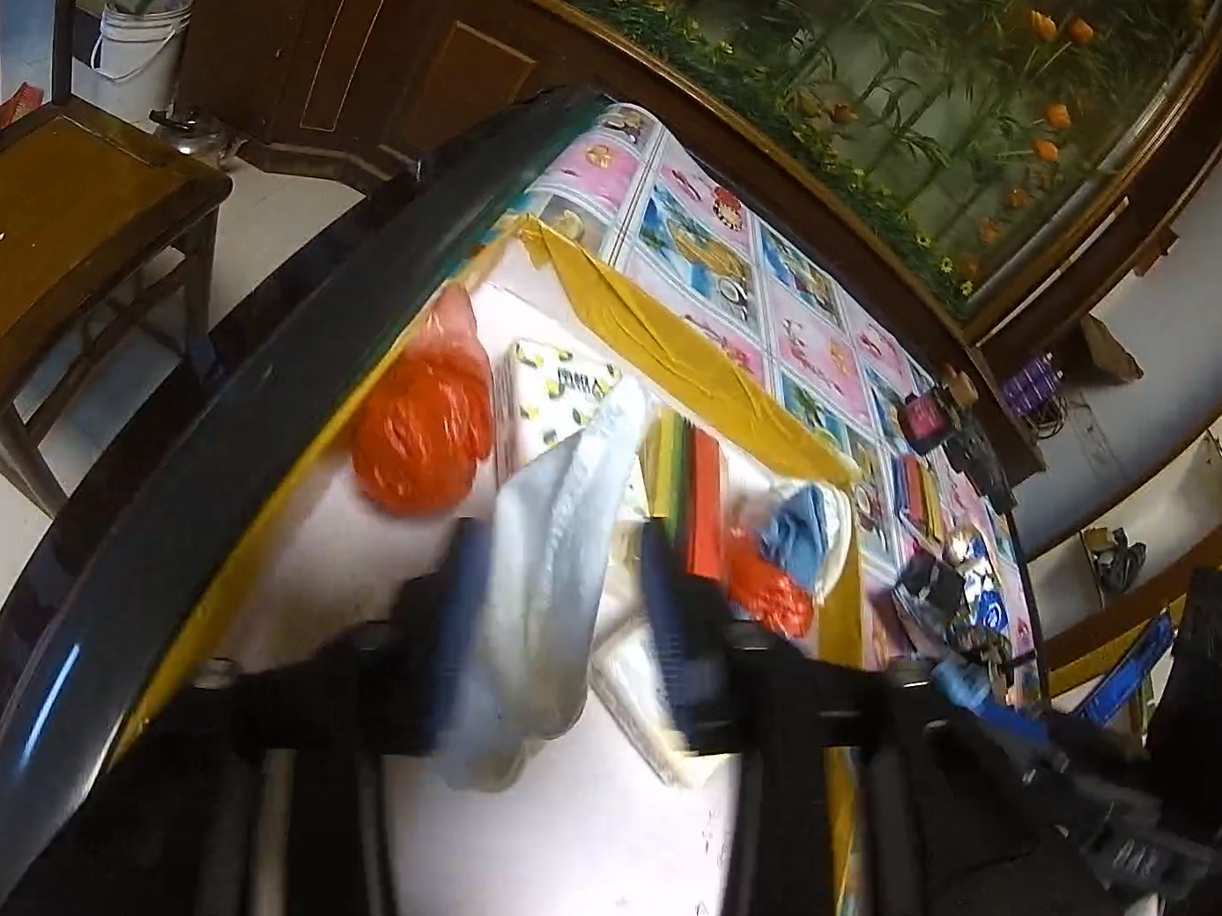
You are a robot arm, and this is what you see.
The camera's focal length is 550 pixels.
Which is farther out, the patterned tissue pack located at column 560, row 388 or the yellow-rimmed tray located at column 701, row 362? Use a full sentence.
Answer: Given the patterned tissue pack located at column 560, row 388 and the yellow-rimmed tray located at column 701, row 362, the farther one from the lens is the yellow-rimmed tray.
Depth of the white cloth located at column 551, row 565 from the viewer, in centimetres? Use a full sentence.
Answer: The white cloth located at column 551, row 565 has a depth from the camera of 11.2 centimetres.
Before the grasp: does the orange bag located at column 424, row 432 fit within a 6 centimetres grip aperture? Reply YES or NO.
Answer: YES.
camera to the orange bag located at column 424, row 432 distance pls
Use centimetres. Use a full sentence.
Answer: In camera coordinates, the orange bag located at column 424, row 432 has a depth of 14.5 centimetres.
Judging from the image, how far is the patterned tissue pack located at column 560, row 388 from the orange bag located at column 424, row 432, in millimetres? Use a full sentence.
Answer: In the real scene, the patterned tissue pack located at column 560, row 388 and the orange bag located at column 424, row 432 are separated by 73 millimetres, point to point.
